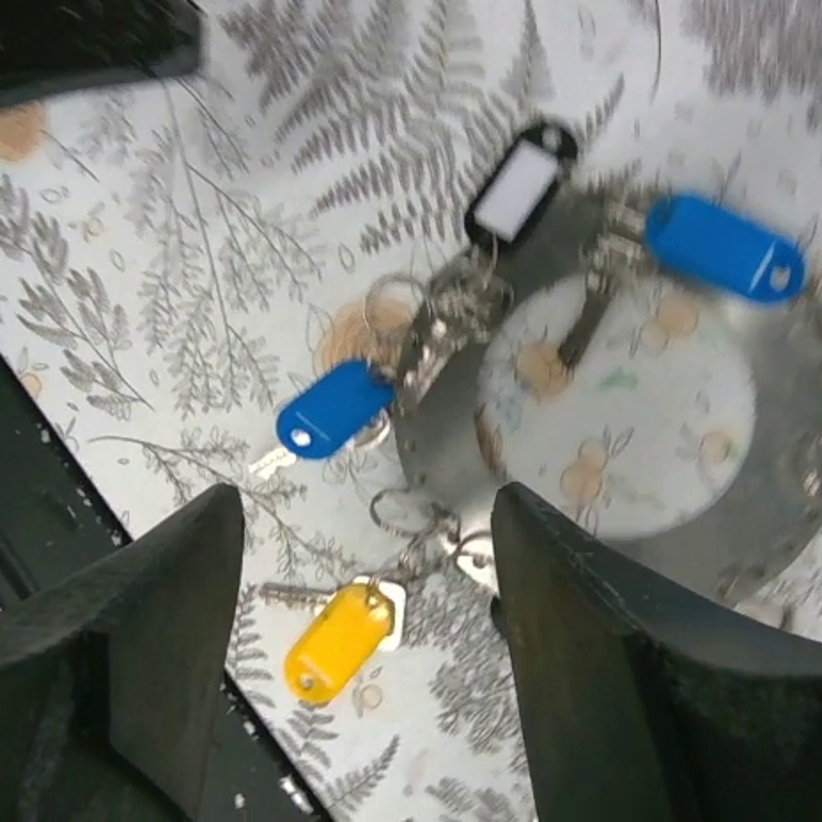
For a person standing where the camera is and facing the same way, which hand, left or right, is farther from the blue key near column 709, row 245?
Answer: Left
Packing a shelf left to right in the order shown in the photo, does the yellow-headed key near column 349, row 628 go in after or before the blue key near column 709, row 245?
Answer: Before
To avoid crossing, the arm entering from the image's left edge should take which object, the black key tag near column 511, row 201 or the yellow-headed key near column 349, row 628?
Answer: The yellow-headed key
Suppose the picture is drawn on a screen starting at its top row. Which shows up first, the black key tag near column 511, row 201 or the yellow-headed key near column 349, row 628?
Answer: The black key tag
